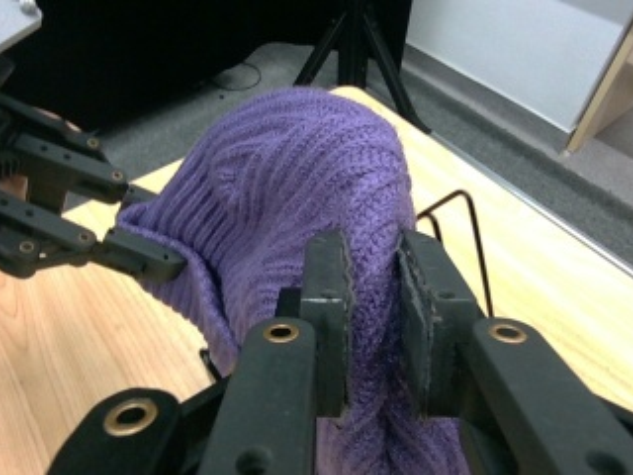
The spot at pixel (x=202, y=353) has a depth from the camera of 36 centimetres.
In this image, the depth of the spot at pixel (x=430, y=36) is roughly 157 centimetres.
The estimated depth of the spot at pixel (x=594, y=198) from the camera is 123 centimetres.
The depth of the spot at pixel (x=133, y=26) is 127 centimetres.
